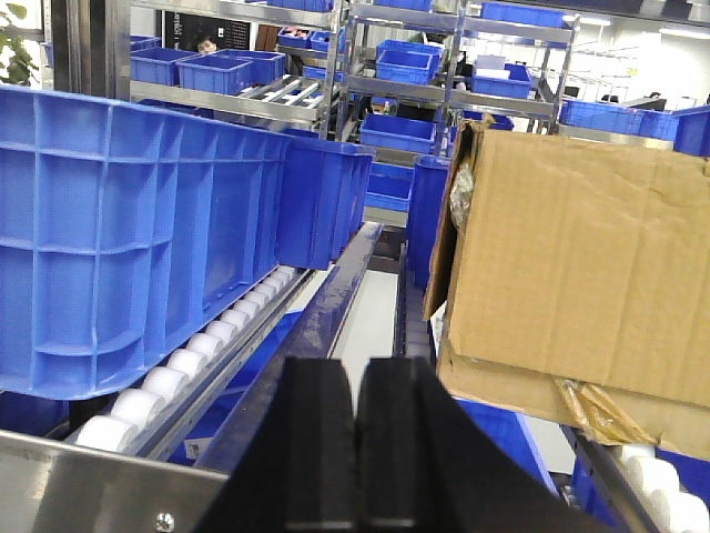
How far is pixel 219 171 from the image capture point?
0.437m

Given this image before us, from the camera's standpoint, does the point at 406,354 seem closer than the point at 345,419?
No

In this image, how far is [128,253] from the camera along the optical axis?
1.046ft

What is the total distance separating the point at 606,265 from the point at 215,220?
291 millimetres

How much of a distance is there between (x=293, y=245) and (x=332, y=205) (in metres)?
0.070

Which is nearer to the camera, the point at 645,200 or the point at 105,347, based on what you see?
the point at 105,347

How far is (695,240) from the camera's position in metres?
0.350

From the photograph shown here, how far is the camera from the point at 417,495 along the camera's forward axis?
0.077 meters

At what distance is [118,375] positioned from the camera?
0.327 m

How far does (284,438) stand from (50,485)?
209 mm

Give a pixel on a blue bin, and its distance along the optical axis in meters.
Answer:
(133,222), 0.320 meters

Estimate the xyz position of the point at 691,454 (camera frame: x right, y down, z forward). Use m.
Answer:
(0.218, 0.136, 0.366)

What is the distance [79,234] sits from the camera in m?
0.294

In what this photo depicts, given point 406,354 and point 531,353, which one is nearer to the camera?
point 531,353

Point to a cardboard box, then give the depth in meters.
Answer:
[576,279], 0.366 meters

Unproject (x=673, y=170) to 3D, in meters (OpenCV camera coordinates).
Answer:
(0.197, -0.047, 0.349)

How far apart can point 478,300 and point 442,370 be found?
0.198 feet

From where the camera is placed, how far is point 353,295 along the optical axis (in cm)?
54.7

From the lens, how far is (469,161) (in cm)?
38.8
